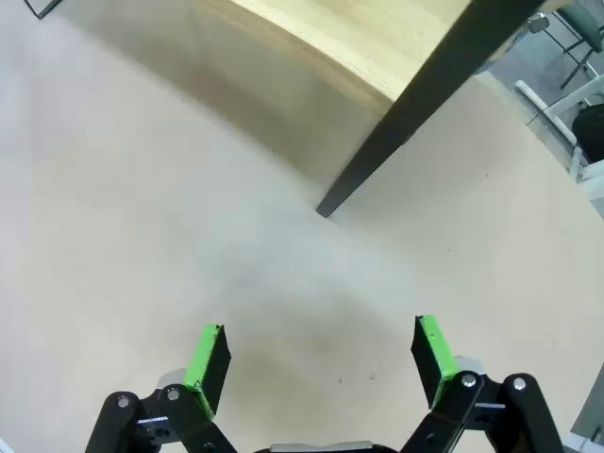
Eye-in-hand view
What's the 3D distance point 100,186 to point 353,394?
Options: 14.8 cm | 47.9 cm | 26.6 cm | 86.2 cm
26.6 cm
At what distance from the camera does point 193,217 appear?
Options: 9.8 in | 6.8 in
9.8 in
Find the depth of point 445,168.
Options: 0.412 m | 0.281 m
0.281 m
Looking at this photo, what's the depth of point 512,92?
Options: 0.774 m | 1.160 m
1.160 m
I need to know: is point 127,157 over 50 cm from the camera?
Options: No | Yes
No
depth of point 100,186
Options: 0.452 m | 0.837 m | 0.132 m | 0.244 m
0.244 m
